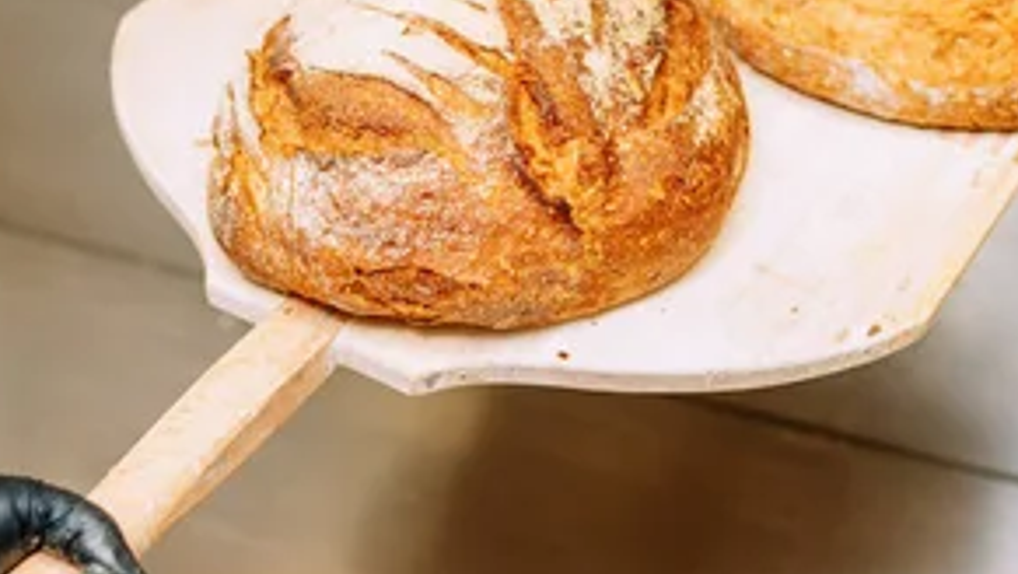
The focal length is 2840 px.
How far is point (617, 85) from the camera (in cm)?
110.9
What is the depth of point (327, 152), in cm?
109.4
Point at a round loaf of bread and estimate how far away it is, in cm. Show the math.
Pixel: (484, 124)
Endpoints: (211, 173), (736, 75)
Size in pixels = √((736 − 211)² + (173 − 75)²) = 534 px
Real size ≈ 20.7 cm
Depth = focal length × real size ÷ size in pixels = 2840 × 20.7 ÷ 534 = 110.1 cm
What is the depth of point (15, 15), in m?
1.532
